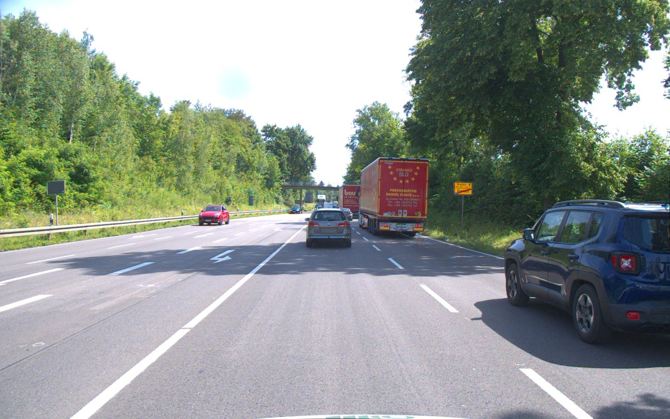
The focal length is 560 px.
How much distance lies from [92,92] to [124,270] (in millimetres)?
38265

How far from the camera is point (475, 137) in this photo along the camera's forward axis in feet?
88.8

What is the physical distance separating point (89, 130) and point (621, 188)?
141ft

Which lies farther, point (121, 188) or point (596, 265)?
point (121, 188)

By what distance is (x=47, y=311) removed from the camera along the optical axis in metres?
8.45

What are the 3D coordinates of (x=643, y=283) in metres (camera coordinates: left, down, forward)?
(-3.08, 0.74, 5.71)

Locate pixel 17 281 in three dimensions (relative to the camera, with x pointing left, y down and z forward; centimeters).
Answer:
(714, 158, 1246)

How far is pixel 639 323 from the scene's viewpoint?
5.71 metres

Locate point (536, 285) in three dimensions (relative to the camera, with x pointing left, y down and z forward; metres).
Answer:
(-2.93, 1.13, 8.41)

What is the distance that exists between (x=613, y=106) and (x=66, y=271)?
18.1 m

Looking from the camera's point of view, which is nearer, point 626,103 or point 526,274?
point 526,274

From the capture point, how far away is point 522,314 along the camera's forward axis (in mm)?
8473

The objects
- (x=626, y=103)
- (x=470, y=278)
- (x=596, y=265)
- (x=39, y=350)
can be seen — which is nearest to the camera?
(x=39, y=350)

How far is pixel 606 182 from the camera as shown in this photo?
69.7ft

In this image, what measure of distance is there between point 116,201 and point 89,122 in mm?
7609

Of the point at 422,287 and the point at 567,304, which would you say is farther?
the point at 422,287

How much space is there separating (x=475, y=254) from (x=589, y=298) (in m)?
12.7

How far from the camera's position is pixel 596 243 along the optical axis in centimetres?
732

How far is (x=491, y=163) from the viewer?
3859cm

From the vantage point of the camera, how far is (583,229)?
7.20 m

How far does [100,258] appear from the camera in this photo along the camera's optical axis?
59.5 feet

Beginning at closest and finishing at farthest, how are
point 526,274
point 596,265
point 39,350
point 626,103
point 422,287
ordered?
point 39,350 → point 596,265 → point 526,274 → point 422,287 → point 626,103

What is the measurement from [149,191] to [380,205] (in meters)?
36.7
